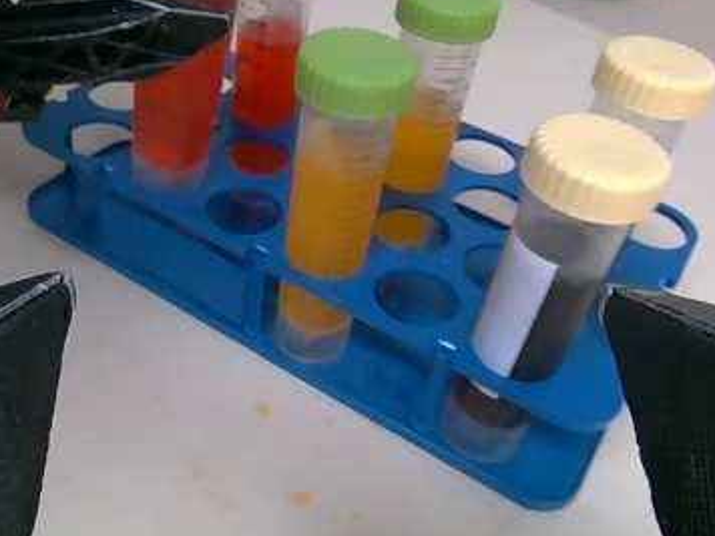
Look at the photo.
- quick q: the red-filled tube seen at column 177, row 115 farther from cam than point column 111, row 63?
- yes
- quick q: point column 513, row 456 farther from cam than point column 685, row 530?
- yes
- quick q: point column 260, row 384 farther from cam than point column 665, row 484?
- yes
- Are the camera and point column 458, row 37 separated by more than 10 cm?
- yes
